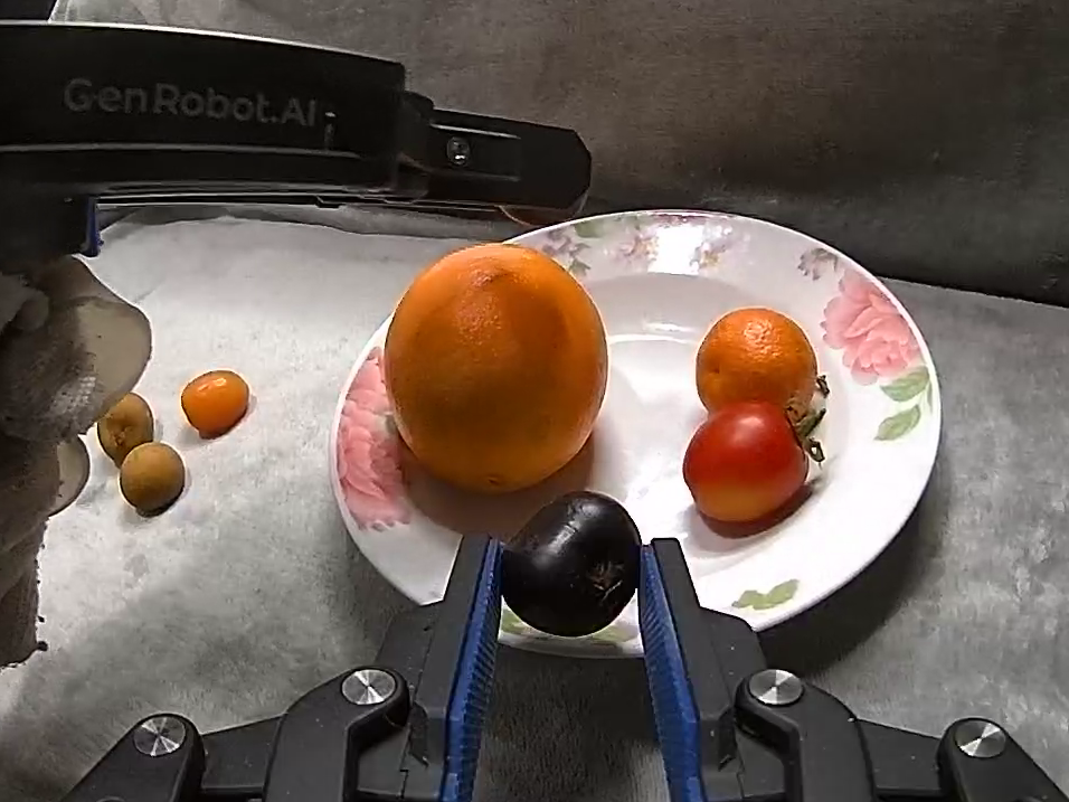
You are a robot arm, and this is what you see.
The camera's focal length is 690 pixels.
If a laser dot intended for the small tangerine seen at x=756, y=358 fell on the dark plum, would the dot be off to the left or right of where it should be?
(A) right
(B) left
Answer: (B)
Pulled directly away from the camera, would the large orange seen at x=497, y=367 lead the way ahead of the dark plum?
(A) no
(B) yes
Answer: (B)
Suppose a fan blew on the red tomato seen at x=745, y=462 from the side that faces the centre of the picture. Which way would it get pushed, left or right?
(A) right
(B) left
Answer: (A)
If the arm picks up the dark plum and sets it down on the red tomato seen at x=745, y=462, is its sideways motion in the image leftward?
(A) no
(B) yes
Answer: (A)
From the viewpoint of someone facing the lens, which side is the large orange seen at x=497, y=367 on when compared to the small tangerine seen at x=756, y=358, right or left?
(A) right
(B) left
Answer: (A)
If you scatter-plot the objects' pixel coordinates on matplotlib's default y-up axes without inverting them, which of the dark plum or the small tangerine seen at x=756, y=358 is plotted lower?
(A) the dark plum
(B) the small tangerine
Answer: (B)
